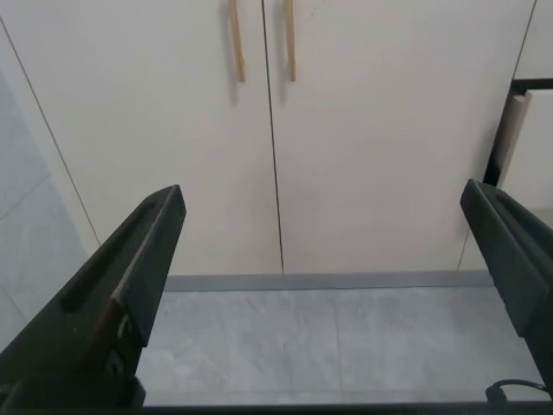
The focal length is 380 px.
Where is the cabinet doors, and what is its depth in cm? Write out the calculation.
Position in the image: (264, 127)
Edge pixels: (54, 142), (269, 126)
Apparent size = sqrt((269 - 54)**2 + (142 - 126)**2) = 216 px
Physical size ~ 39.3 cm
Depth = focal length * physical size / apparent size = 380 * 39.3 / 216 = 69.1 cm
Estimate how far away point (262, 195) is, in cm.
77.3
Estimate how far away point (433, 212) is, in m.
0.81
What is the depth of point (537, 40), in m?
0.60
